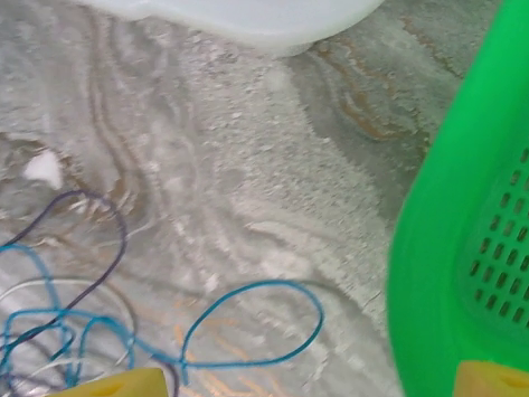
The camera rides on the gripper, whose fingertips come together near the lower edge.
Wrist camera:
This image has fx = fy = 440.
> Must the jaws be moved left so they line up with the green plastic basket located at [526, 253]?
no
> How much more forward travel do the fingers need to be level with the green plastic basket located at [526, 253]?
104 millimetres
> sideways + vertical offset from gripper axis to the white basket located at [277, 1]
8 millimetres left; 75 millimetres up
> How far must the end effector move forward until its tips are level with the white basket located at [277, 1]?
56 millimetres
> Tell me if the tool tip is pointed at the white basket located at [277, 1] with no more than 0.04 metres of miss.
no
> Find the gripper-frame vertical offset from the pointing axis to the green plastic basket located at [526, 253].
27 millimetres down
